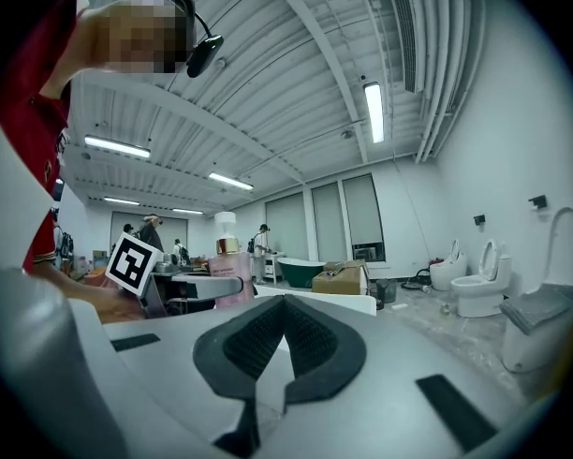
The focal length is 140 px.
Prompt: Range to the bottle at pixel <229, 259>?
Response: It's about 8.2 in away.

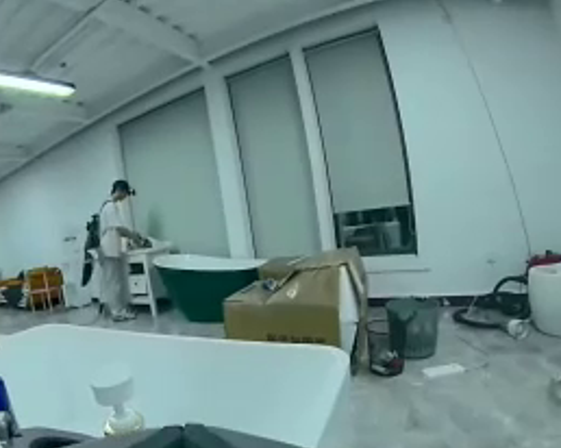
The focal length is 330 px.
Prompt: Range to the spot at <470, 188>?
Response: It's about 112.2 in away.

